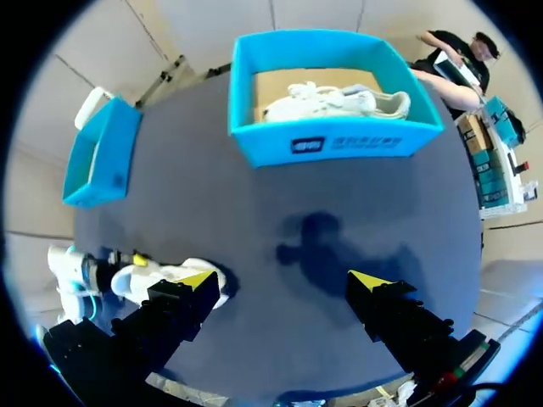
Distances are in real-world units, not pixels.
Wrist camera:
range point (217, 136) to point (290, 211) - 24.2 centimetres
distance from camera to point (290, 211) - 34.0 centimetres
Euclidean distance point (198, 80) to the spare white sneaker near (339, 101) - 187.6 centimetres
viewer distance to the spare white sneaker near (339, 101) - 24.8 centimetres
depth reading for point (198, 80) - 134.8 centimetres
